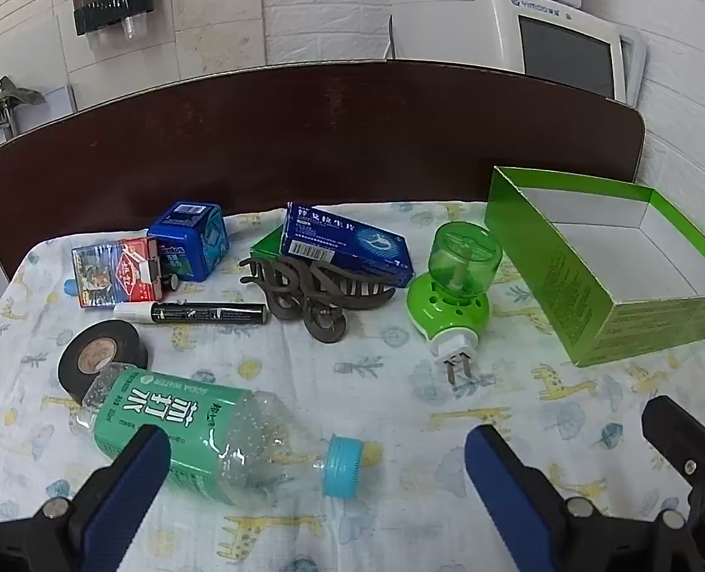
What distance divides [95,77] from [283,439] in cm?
86.9

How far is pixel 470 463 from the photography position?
10.3cm

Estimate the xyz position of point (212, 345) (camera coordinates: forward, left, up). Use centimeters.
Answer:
(25.7, 10.1, -4.2)

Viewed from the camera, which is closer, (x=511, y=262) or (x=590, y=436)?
(x=590, y=436)

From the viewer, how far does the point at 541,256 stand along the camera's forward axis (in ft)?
0.942

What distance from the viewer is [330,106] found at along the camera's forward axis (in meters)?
0.310

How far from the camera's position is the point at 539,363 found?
0.248m

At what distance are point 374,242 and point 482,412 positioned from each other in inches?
6.25

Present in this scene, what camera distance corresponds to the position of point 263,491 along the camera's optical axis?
6.92 inches

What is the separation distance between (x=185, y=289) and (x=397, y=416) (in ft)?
0.691

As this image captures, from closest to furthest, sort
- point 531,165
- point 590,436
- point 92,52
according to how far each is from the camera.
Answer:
1. point 590,436
2. point 531,165
3. point 92,52

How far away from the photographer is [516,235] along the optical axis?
32.6 cm

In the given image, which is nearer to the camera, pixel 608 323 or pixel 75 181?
pixel 608 323

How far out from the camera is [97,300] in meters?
0.280

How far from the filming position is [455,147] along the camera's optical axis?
0.350m

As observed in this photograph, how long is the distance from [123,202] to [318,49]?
1.951 feet

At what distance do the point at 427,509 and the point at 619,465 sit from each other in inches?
5.42

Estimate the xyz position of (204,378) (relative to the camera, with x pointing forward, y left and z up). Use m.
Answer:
(0.233, 0.099, -0.061)

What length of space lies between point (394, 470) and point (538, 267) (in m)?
0.208

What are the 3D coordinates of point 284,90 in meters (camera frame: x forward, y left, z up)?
(0.295, 0.056, 0.173)

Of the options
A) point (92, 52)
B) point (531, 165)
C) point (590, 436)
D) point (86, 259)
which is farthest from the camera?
point (92, 52)

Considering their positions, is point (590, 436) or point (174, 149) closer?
point (590, 436)

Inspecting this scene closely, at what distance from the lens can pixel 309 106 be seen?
0.307m
